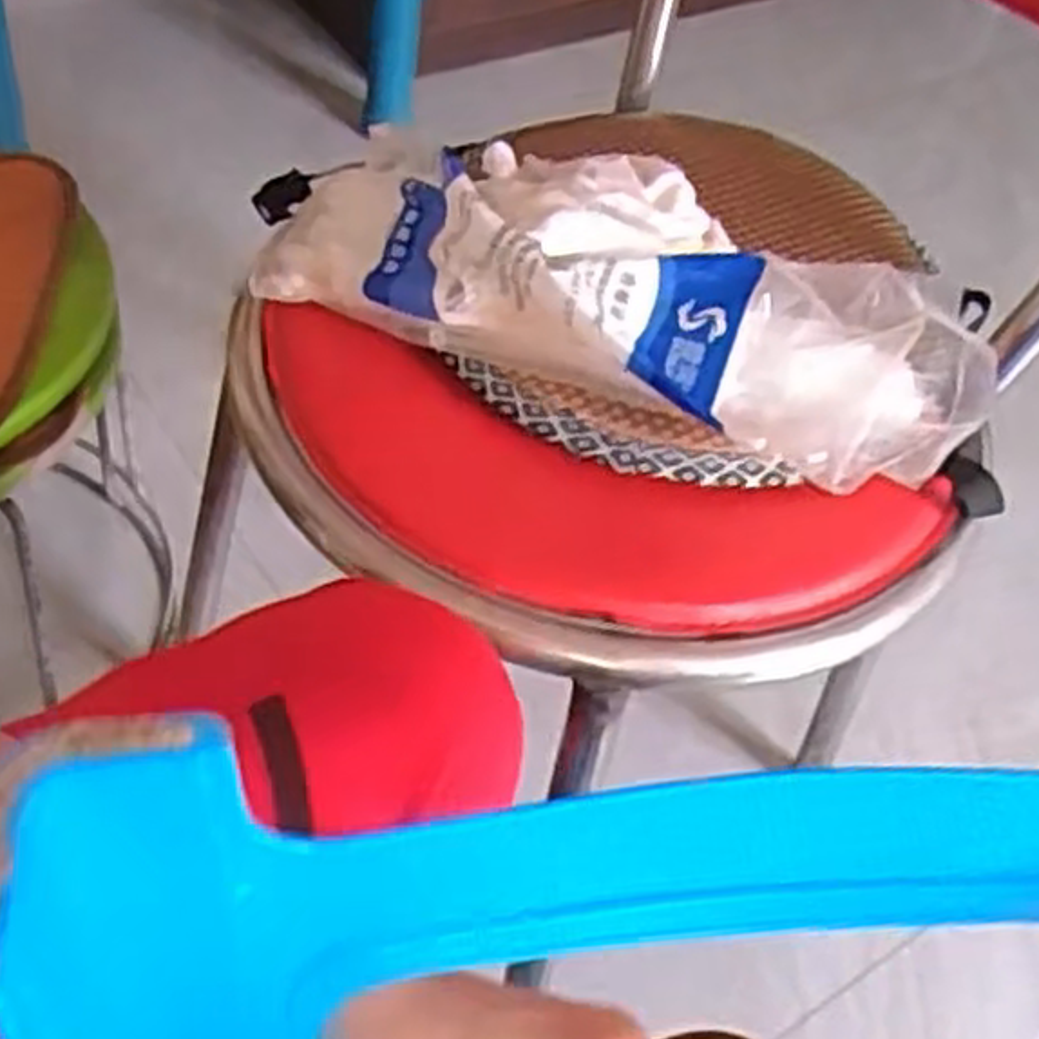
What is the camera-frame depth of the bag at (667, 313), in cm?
63.4
